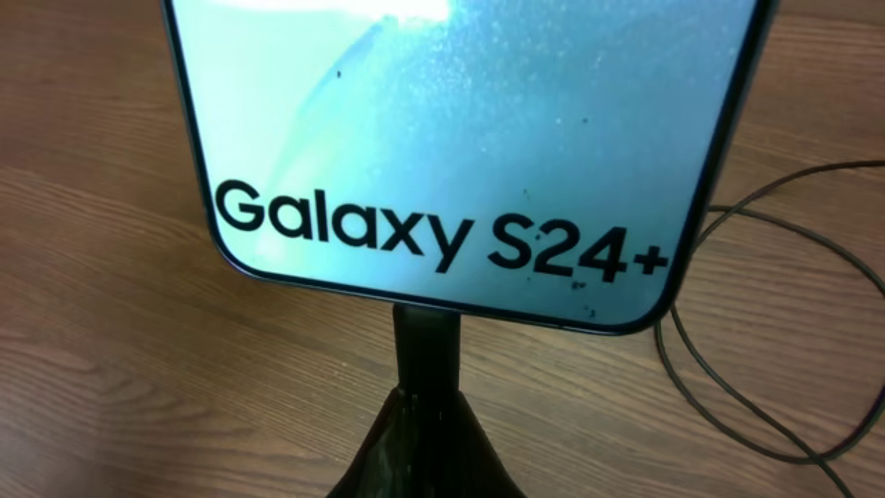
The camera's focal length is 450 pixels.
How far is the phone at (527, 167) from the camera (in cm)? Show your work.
Real size ≈ 7.2 cm
Edges: (197, 167), (718, 167)
Size in the image = 718 − 197 = 521 px
Distance = focal length × real size ÷ size in the image = 450 × 7.2 ÷ 521 = 6.2 cm
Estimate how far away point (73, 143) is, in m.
0.528
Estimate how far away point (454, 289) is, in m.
0.068
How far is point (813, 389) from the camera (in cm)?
35.2
